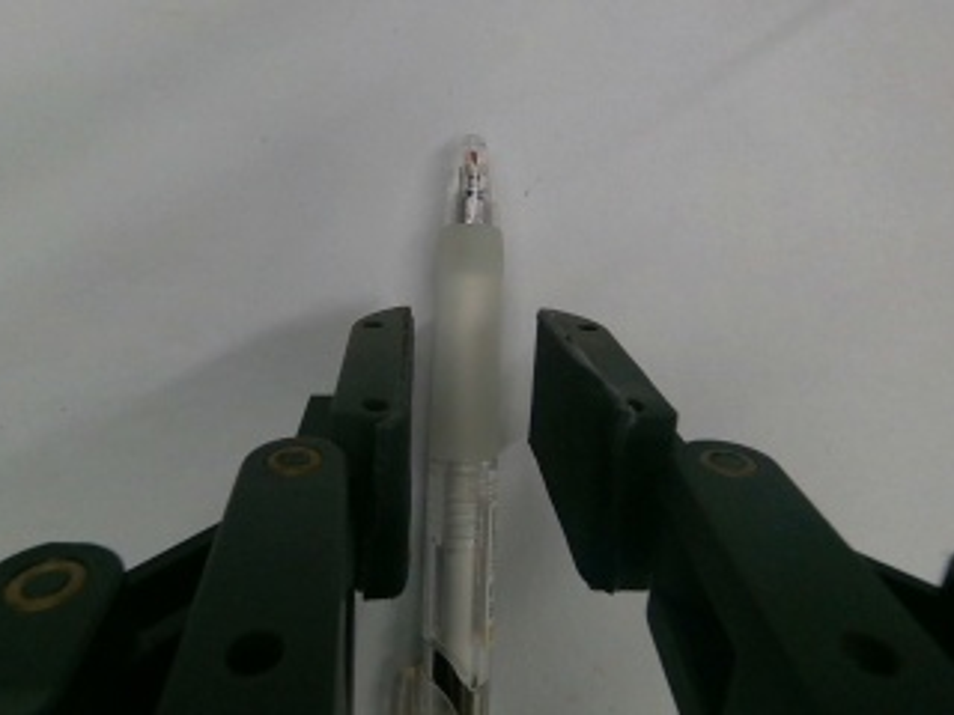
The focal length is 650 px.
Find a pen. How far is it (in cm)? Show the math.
Location: (457, 603)
Endpoints: (431, 425), (499, 428)
Span in pixels = sqrt((499 - 431)^2 + (428 - 425)^2) = 68 px
Real span: about 1.0 cm
Distance from the camera = focal length * real span / span in pixels = 650 * 1.0 / 68 = 9.6 cm
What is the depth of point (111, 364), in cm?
10.5
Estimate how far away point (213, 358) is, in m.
0.11
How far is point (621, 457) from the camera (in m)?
0.07
